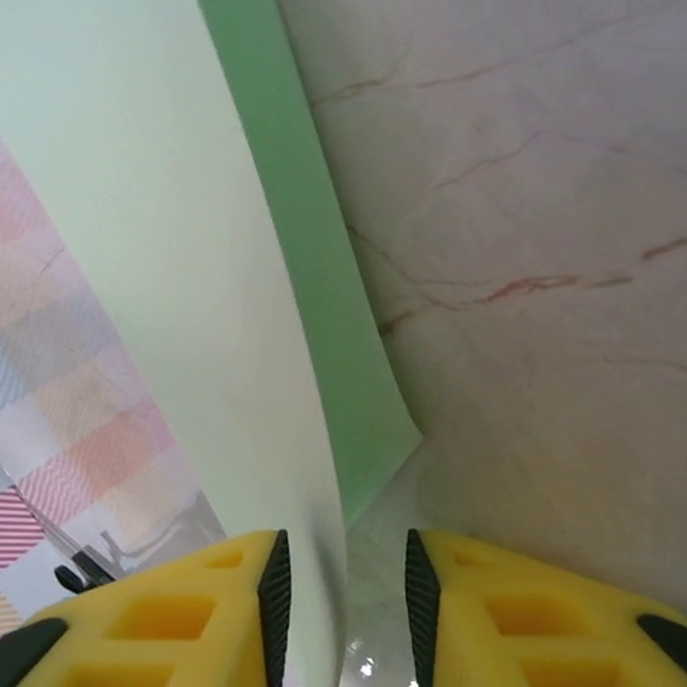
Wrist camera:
**How far is the paper at (105, 93) from my fingertips?**
8.4 centimetres

